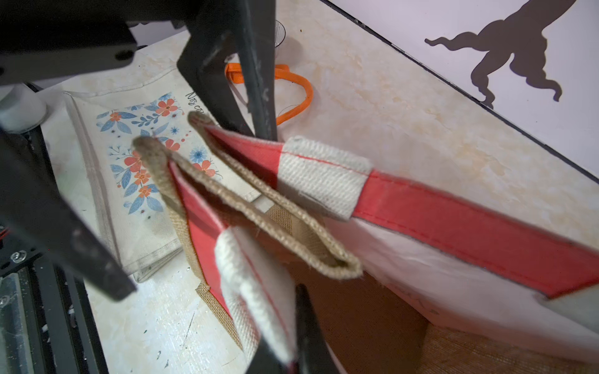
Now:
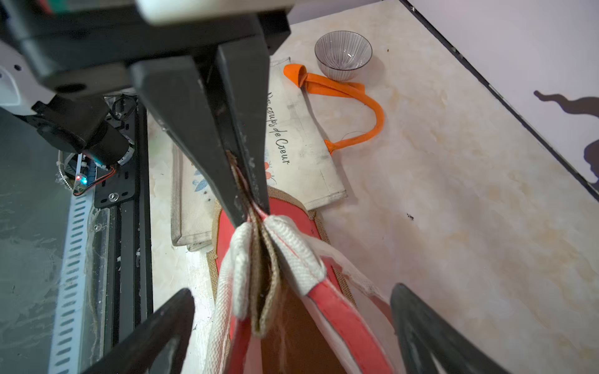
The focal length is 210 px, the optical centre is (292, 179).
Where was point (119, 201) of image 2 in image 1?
[28, 259]
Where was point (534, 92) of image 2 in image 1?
[425, 40]
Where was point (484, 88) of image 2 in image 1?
[389, 47]
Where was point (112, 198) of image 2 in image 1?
[18, 258]
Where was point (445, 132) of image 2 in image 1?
[368, 89]
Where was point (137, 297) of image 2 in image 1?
[82, 362]
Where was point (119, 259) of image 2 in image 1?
[45, 328]
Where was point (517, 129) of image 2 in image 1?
[421, 73]
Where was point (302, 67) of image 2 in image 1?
hidden
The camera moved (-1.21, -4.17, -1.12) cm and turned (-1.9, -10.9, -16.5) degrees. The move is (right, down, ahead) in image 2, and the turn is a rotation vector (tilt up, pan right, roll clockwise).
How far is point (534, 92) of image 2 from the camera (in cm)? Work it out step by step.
Same point in image 1: (425, 40)
Lens distortion: small, but non-square pixels can throw off triangulation
Estimated depth ≈ 40.5 cm
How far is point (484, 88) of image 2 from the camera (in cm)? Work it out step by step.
Same point in image 1: (389, 47)
Lens distortion: small, but non-square pixels can throw off triangulation
Estimated depth ≈ 44.3 cm
